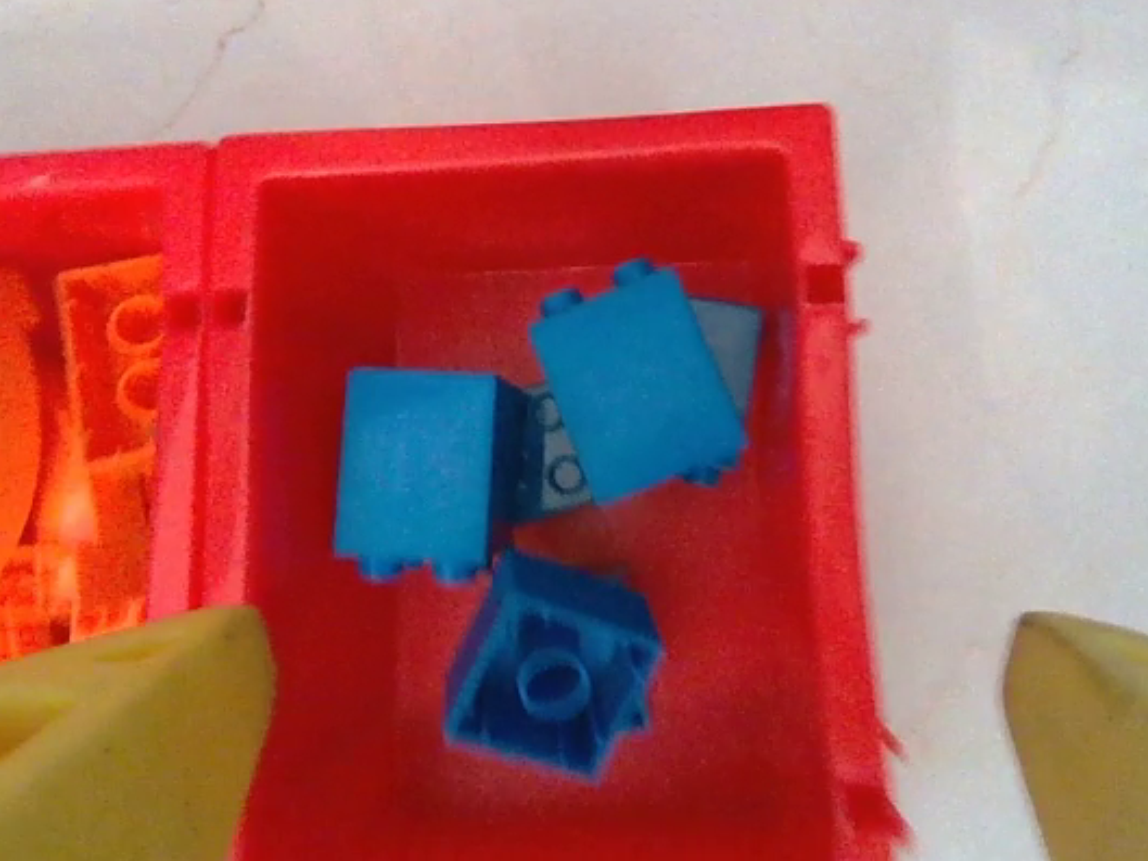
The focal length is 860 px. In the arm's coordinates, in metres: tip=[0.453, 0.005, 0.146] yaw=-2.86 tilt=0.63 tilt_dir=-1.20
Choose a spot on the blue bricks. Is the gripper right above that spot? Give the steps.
Blue bricks: pixel (589, 402)
Going straight down, the gripper lands at: (665, 557)
Offset right in the image ~ -0.014 m
Offset up in the image ~ 0.034 m
Image right, in the arm's axes = (cos(yaw), sin(yaw)) = (cos(-2.86), sin(-2.86)) = (-0.961, -0.278)
Image up, in the arm's axes = (-sin(yaw), cos(yaw)) = (0.278, -0.961)
Move = offset right * image right + offset up * image up = -0.014 * (-0.961, -0.278) + 0.034 * (0.278, -0.961) = (0.023, -0.029) m
Target = tip + move = (0.453, 0.005) + (0.023, -0.029) = (0.476, -0.024) m
Length of the move = sqrt(0.023**2 + (-0.029)**2) = 0.037 m
Lined up (within 0.02 m)? 0.037 >= 0.02, so no
